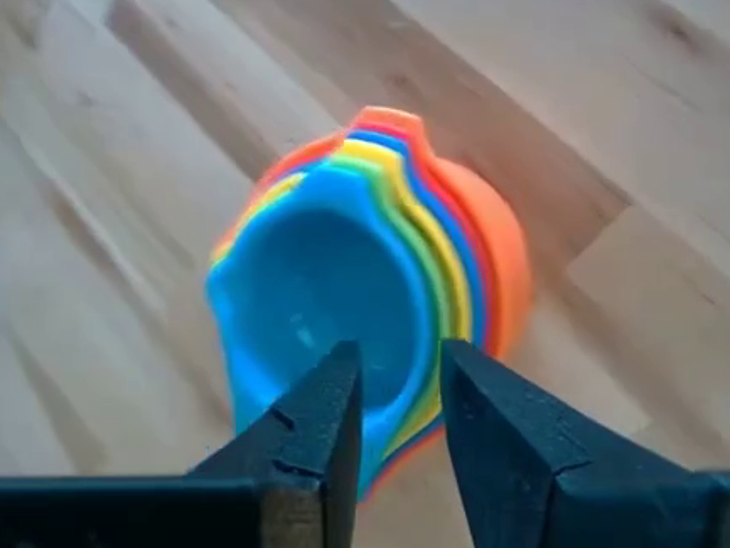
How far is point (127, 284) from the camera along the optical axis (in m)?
0.27

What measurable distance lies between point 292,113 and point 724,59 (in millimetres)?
141

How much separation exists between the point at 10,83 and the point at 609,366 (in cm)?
33.0

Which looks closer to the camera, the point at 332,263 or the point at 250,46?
the point at 332,263

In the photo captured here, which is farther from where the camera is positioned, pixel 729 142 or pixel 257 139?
pixel 257 139

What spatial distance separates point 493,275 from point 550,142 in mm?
64

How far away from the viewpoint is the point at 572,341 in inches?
6.86

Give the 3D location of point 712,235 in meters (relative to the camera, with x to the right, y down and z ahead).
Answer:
(0.097, -0.011, 0.153)

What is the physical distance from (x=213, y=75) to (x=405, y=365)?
16.3 centimetres

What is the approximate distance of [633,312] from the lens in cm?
16.5

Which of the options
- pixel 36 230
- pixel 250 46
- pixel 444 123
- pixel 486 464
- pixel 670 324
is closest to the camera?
pixel 486 464

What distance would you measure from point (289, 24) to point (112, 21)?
4.08 inches

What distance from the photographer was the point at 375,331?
133 mm

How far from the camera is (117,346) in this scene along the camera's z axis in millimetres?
282

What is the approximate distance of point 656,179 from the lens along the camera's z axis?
0.516ft

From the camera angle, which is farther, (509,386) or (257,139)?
(257,139)

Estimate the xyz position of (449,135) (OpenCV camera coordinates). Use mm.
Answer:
(28, -47, 184)

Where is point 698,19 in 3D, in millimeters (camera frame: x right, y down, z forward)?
(90, -69, 147)

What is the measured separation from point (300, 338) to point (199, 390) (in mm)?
134

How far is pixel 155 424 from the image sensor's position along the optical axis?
0.903 ft

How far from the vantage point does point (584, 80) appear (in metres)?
0.16

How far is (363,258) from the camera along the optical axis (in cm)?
13.0

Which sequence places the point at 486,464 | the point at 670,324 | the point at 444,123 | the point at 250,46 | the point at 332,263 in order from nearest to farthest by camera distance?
1. the point at 486,464
2. the point at 332,263
3. the point at 670,324
4. the point at 444,123
5. the point at 250,46
